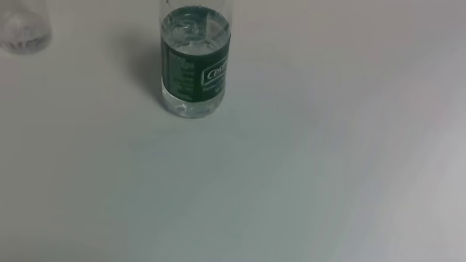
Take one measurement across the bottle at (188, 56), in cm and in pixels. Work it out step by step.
Physical size ≈ 5.6 cm
Edges: (160, 56), (228, 56)
Size in pixels = 228 − 160 = 68 px
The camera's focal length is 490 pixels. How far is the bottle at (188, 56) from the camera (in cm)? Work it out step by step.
Distance from the camera = focal length × physical size ÷ size in pixels = 490 × 5.6 ÷ 68 = 40.4 cm
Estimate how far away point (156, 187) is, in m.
0.411
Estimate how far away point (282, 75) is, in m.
0.501
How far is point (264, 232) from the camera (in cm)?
39.3
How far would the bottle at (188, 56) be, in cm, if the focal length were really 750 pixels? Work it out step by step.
Distance from the camera = focal length × physical size ÷ size in pixels = 750 × 5.6 ÷ 68 = 61.8 cm
